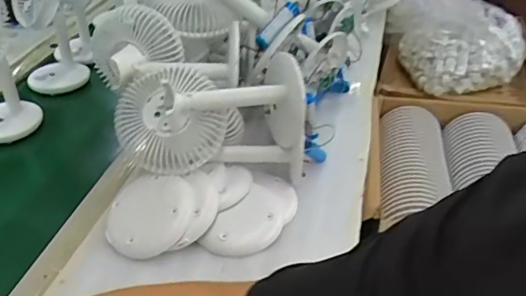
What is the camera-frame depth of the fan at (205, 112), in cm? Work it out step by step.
Edges: (115, 111), (302, 87)
True size parallel to the image plane ≈ 21.9 cm
Apparent size = sqrt((302 - 115)^2 + (111 - 87)^2) = 189 px
Focal length ≈ 510 px
Depth = focal length * true size / apparent size = 510 * 21.9 / 189 = 59.1 cm
